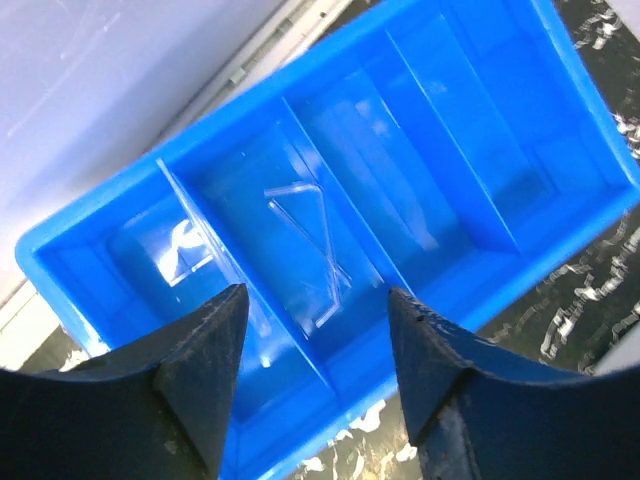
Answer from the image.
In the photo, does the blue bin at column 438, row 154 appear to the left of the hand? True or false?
False

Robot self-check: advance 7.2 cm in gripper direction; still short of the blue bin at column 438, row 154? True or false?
True

